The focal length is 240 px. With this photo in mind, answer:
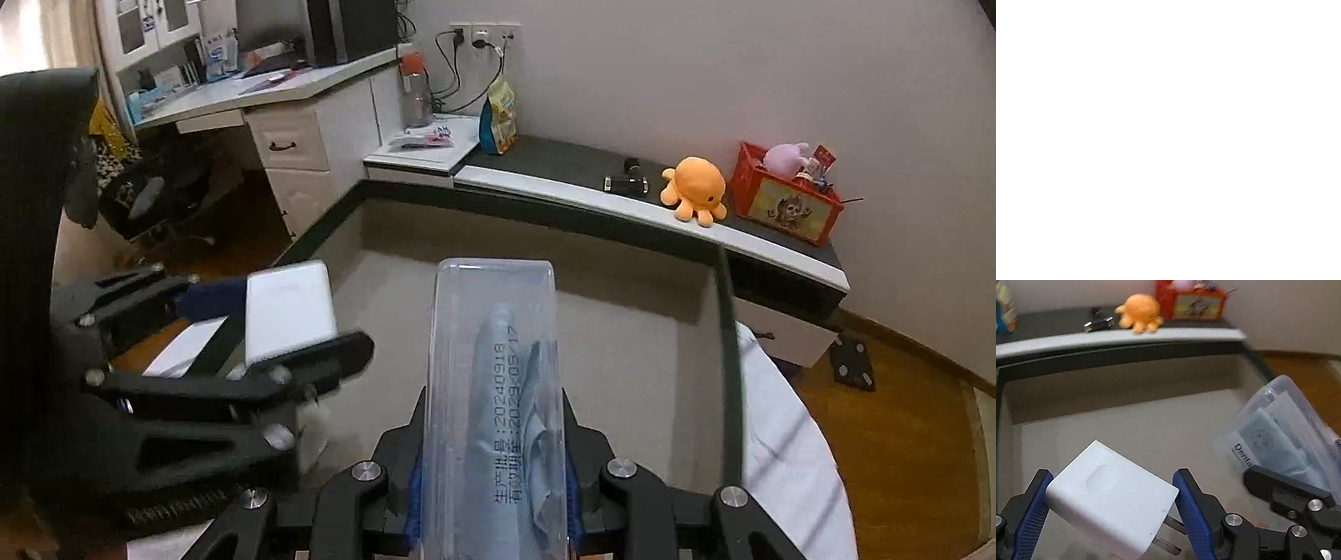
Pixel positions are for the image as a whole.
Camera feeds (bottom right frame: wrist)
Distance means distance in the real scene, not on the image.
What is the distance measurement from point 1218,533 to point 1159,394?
19.7 centimetres

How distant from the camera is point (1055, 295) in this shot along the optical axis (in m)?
0.951

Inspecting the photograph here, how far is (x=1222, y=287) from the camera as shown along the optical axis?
1.265 meters

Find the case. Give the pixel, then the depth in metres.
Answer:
(1282, 435), 0.123 metres

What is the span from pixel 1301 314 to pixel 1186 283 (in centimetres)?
128.0

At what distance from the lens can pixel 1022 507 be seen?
0.238 feet

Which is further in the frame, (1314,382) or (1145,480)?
(1314,382)

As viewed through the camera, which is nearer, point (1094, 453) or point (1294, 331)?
point (1094, 453)

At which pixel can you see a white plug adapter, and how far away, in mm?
[1112,505], 85 mm

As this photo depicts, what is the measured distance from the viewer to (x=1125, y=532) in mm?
78

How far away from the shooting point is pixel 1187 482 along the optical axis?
0.104m

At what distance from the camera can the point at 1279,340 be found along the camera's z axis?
180.2 centimetres

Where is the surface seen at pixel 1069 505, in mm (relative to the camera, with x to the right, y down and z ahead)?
(-36, 34, 81)

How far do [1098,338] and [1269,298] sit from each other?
1302mm

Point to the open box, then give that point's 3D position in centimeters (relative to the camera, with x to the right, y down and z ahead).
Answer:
(1117, 423), at (-4.9, 0.4, 22.7)

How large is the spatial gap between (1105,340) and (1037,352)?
0.268 m

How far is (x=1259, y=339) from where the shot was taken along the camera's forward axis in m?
1.718

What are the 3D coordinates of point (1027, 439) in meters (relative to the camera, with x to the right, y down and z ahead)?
(-0.128, 0.019, 0.192)

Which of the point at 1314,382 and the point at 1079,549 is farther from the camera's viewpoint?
the point at 1314,382

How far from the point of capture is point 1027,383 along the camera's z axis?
0.189 m
